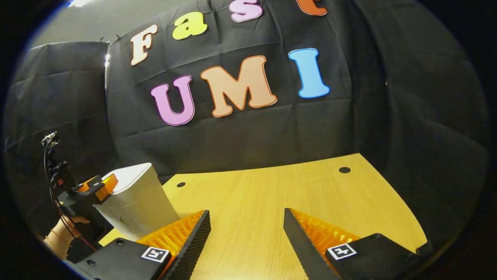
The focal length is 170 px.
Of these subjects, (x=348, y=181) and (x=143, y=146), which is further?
(x=143, y=146)

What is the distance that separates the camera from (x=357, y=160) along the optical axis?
0.81 metres

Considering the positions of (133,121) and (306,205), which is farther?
(133,121)

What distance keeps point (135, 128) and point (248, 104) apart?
2.854ft

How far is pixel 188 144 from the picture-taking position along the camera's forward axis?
3.408 ft

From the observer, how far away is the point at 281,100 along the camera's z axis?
89.9 centimetres

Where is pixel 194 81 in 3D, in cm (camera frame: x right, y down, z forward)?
(-31.9, -41.0, 93.1)

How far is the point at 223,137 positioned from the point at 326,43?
0.90 meters

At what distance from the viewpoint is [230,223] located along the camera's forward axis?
21.43 inches

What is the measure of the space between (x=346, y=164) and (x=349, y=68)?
2.025ft

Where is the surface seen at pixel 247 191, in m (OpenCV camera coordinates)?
(-0.002, 0.273, 0.752)

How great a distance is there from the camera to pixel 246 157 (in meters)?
1.01

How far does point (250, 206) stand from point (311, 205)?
24.1cm

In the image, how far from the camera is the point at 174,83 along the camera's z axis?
94.3cm

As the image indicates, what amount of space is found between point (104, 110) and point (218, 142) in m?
1.10

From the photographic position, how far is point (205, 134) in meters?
1.01

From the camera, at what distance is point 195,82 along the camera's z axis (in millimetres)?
932

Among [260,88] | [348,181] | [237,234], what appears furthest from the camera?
[260,88]

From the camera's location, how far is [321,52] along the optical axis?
78.0 centimetres

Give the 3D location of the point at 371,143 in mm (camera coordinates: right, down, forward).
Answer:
(763, 7, 847)

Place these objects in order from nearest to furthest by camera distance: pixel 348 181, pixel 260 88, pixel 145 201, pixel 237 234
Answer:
pixel 145 201
pixel 237 234
pixel 348 181
pixel 260 88

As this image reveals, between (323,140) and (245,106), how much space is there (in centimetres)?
50.0

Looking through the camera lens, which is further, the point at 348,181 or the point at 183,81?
the point at 183,81
